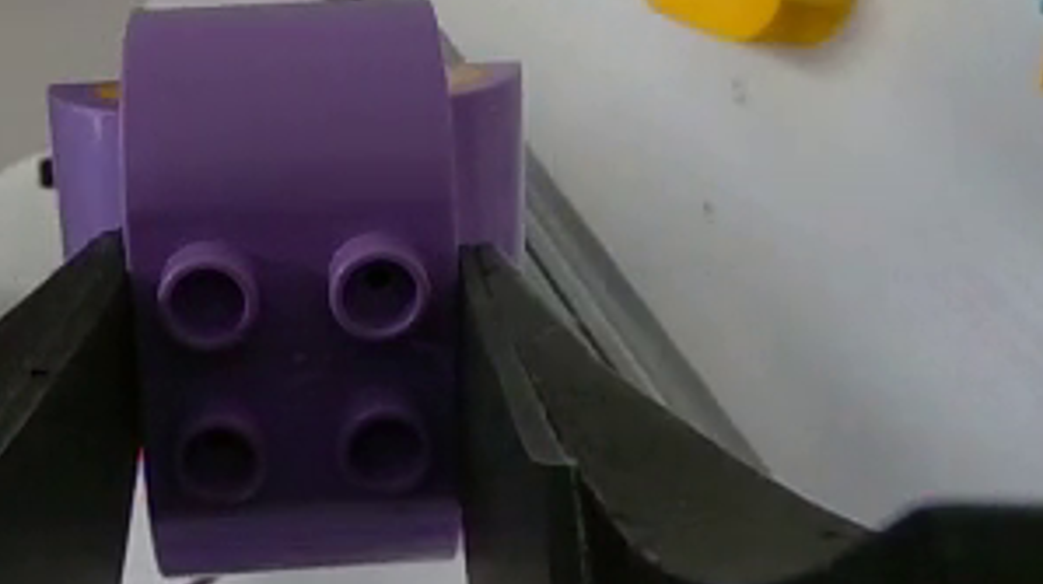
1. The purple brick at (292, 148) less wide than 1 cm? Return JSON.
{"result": false}
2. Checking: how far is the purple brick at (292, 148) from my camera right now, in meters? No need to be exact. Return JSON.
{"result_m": 0.13}
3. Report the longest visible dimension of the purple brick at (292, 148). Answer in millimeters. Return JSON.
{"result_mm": 55}
